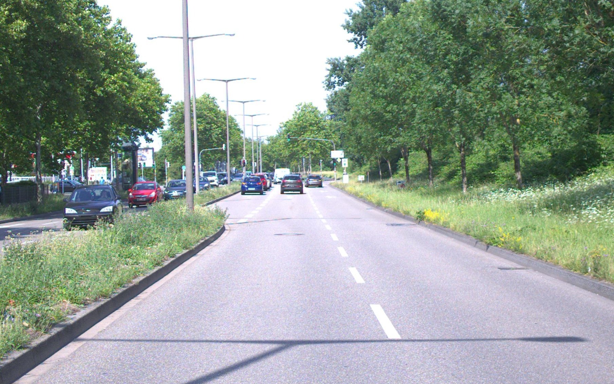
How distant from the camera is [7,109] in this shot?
60019mm

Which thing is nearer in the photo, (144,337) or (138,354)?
(138,354)

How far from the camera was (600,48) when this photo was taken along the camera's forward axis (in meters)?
26.6

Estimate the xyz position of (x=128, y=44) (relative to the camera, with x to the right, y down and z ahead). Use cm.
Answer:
(-1035, -847, 6771)

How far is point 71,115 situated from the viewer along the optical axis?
69604 millimetres

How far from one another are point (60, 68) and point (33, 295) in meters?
43.8

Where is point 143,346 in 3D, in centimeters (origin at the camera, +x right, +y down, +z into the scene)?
(-150, 141, 1075)

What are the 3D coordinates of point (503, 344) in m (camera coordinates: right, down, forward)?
(1.84, 1.41, 10.94)

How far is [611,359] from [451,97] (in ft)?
108

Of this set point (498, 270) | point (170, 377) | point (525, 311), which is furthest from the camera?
point (498, 270)

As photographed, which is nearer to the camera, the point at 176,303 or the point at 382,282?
the point at 176,303

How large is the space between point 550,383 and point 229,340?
3494 mm

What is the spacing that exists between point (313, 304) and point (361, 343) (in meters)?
3.51

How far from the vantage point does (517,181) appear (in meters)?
52.3

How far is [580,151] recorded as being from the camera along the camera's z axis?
4929 centimetres

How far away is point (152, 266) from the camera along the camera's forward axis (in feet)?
57.2

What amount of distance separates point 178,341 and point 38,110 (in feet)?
167

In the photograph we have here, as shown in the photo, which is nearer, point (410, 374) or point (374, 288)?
point (410, 374)

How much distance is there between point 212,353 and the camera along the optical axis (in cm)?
1033

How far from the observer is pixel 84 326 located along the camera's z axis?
36.6 feet

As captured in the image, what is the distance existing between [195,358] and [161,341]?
3.57 feet

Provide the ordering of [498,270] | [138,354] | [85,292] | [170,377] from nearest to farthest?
[170,377] < [138,354] < [85,292] < [498,270]

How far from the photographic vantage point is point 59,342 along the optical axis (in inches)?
397
